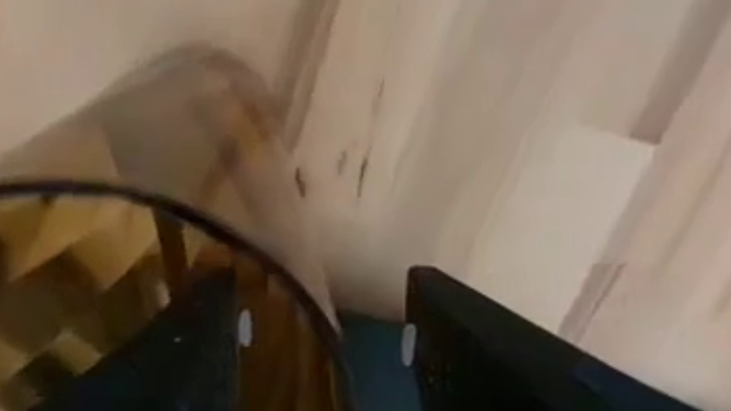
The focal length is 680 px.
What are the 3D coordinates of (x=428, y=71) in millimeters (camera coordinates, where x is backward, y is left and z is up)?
(-250, -22, 49)

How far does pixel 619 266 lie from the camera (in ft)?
0.970

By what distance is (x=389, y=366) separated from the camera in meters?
0.272

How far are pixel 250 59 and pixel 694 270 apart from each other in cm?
20.1

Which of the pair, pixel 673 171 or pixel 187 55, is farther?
pixel 673 171

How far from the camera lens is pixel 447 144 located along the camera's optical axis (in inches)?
10.36

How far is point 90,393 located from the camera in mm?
63

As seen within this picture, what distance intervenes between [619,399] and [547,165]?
0.211m

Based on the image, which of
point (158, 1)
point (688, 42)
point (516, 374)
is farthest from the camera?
point (688, 42)

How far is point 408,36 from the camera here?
24.4 cm

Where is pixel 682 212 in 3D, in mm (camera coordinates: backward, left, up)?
(-289, -123, -2)

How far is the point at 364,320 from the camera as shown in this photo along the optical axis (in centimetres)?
26.8

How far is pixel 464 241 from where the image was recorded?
28.2cm

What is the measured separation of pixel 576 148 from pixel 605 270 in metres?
0.057

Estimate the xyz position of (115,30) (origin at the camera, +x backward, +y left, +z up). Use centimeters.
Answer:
(-22.9, 8.9, 6.2)

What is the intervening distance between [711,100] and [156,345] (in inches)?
9.92

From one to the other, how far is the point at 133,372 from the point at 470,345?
0.129ft

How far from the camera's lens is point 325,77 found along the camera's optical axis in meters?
0.246

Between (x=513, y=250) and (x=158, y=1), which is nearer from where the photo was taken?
(x=158, y=1)

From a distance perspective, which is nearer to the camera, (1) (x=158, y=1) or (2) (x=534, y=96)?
(1) (x=158, y=1)

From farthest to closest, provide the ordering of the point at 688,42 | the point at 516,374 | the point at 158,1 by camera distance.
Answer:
the point at 688,42 > the point at 158,1 > the point at 516,374

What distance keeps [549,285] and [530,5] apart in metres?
0.116

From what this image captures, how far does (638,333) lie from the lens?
1.020 ft
